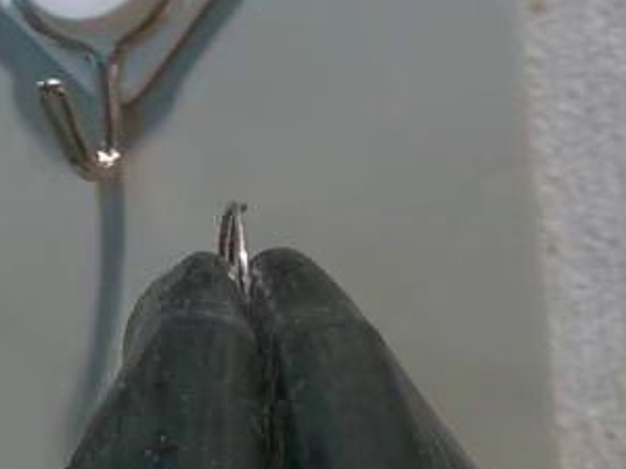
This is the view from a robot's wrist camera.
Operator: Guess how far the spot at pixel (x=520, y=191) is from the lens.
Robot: 11.5 centimeters
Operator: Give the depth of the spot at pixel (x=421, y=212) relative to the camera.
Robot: 11.9 centimeters
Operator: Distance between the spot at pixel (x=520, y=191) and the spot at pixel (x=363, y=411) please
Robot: 5.6 centimeters
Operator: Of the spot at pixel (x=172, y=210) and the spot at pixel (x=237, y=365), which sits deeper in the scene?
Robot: the spot at pixel (x=172, y=210)
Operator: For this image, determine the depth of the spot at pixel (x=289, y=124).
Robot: 12.6 centimeters
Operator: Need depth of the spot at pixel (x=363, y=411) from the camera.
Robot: 6.7 centimeters
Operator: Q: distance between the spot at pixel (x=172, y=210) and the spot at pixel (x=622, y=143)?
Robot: 6.5 centimeters
